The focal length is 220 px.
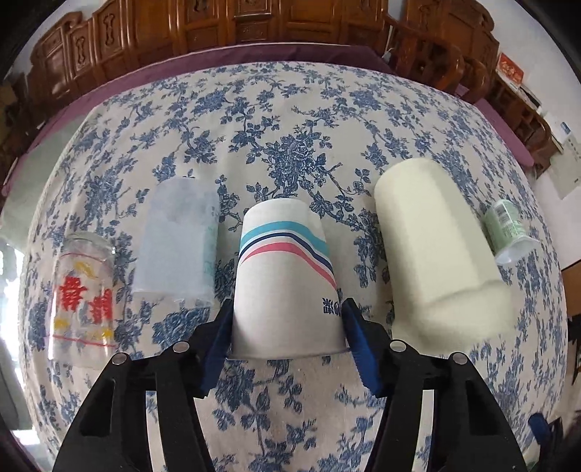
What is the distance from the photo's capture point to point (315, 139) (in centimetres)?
23.1

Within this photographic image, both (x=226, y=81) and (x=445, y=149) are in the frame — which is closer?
(x=445, y=149)

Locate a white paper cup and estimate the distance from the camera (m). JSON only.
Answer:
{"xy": [285, 280], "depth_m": 0.103}

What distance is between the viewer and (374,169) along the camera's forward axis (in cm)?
21.9

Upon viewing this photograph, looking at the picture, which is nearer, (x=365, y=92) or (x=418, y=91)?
(x=365, y=92)

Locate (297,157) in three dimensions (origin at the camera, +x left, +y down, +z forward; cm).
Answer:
(-0.8, -9.2, 21.8)

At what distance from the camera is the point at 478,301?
3.24 inches

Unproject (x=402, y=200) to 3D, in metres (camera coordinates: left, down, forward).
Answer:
(-0.077, -0.032, 0.138)

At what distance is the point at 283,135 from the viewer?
0.231m

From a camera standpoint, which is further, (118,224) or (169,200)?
(118,224)

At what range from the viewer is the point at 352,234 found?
0.615 feet

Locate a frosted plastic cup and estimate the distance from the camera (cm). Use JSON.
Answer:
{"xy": [178, 240], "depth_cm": 12.8}

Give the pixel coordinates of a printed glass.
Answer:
(82, 291)

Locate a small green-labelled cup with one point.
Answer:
[508,232]

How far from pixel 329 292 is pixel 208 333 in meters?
0.061

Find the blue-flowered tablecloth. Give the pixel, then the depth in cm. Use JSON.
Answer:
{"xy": [291, 120], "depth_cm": 24.4}

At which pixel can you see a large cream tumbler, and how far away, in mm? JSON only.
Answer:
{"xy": [436, 251], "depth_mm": 109}

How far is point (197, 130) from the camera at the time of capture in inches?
9.13

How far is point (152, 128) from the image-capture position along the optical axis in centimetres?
23.6

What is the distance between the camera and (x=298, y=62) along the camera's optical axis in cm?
32.2

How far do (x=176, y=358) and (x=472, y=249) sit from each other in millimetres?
154

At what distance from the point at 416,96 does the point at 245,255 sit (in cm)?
45.2

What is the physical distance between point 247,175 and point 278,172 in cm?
3.0
